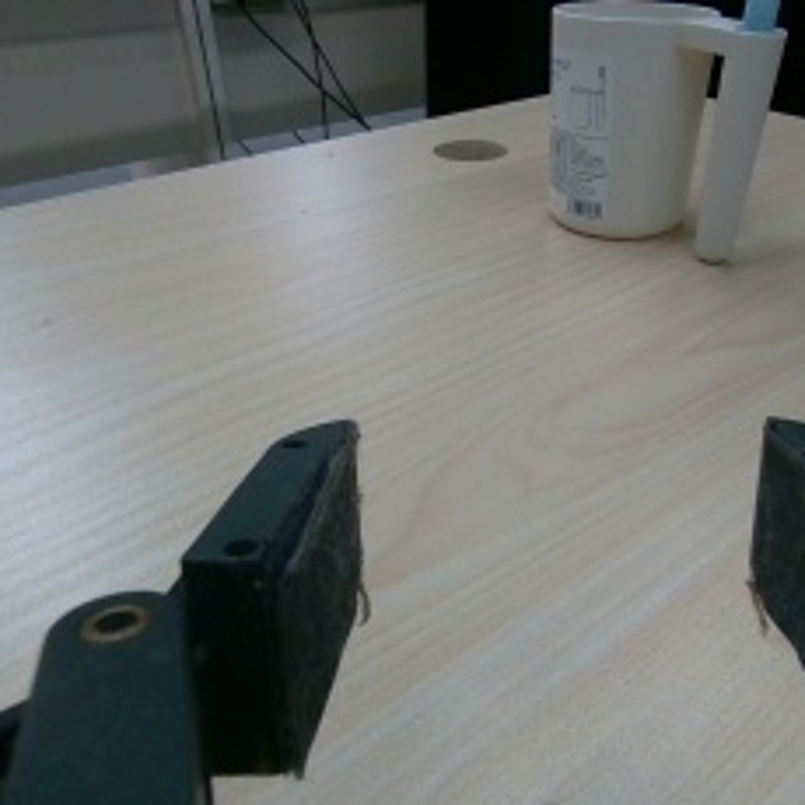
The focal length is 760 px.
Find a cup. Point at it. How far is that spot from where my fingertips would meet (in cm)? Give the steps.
Where the fingertips would meet: pixel (565, 471), depth ≈ 11.4 cm
Cup: pixel (631, 47), depth ≈ 31.9 cm
Ahead = object depth − fingertip depth = 31.9 − 11.4 = 20.5 cm
Right of the fingertips ≈ 4.5 cm
Down from the fingertips ≈ -16.5 cm
Distance = √(ahead² + right² + down²) = √(20.5² + 4.5² + (-16.5)²) = 26.7 cm
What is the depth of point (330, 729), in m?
0.16
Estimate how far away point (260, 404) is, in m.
0.25
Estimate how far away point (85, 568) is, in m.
0.19
